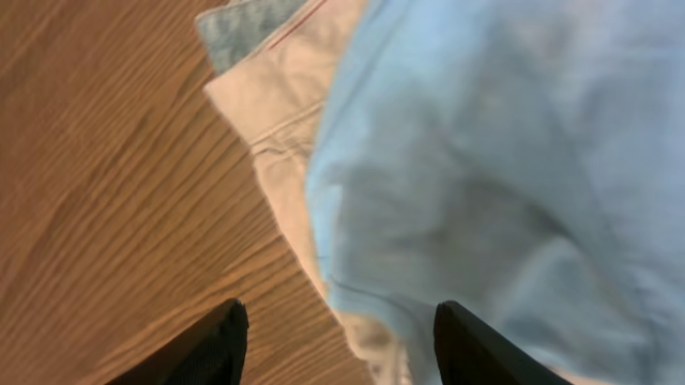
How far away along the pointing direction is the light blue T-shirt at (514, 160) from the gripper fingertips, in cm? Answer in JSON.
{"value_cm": 8.5}
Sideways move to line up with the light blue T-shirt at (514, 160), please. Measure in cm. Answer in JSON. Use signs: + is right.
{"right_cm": 8.3}
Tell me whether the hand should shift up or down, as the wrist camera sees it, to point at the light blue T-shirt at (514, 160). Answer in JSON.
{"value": "up"}
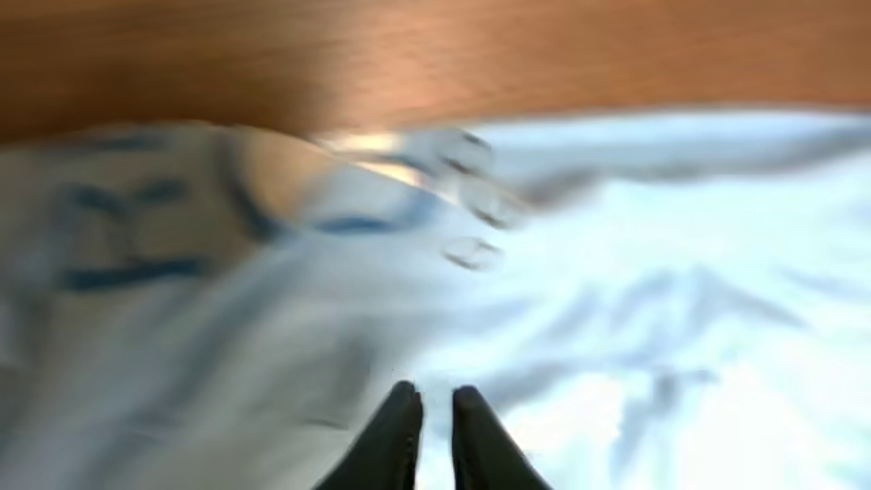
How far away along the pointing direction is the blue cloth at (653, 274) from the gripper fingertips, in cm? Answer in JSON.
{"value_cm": 8.7}
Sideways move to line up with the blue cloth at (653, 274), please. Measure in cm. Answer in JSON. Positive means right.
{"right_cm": 8.9}
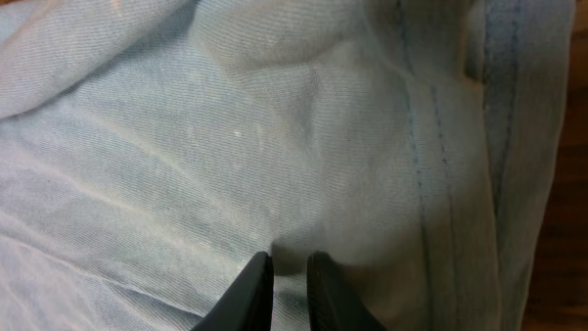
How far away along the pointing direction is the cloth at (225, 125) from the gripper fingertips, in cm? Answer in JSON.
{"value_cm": 2.1}
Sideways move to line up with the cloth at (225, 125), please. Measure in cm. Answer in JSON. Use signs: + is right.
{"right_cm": -2.0}
